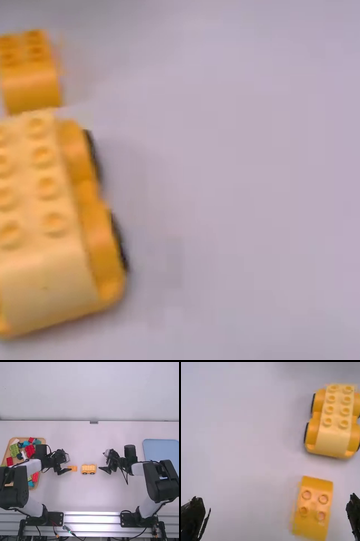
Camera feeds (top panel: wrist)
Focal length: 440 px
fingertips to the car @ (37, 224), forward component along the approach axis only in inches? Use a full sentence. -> Along the tool axis, the car @ (37, 224) sits beyond the tool tip by 2.4 in.
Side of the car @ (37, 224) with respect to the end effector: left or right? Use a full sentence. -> To line up with the car @ (37, 224), the gripper must shift left.
